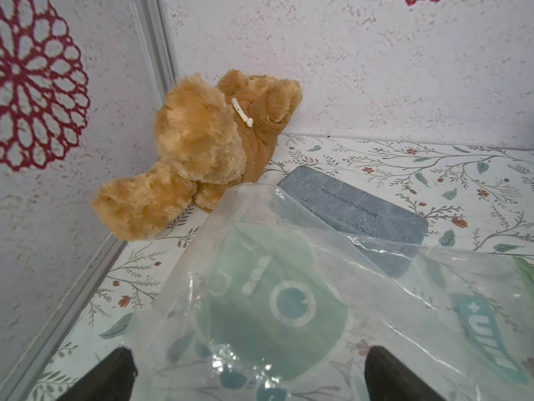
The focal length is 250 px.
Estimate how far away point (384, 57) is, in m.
0.379
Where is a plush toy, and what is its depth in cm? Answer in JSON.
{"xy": [219, 126], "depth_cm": 17.5}
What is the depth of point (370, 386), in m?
0.093
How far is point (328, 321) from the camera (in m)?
0.222
